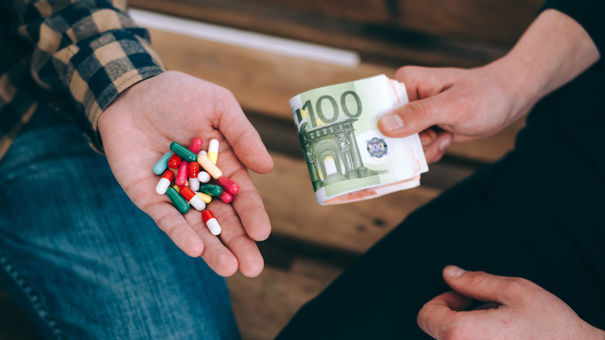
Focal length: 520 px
1. Distance of the rolled euro banknote at pixel (355, 141) from the lens, in centimeters?
Maybe 41.3 cm.
2. Give me a length estimate for the pile of pill at pixel (194, 179). In centimeters, please.
About 7.4 cm, I think.
3. Checking: how far is the pile of pill at pixel (194, 179) from my camera right now, in centimeters?
Close to 39.6 cm.
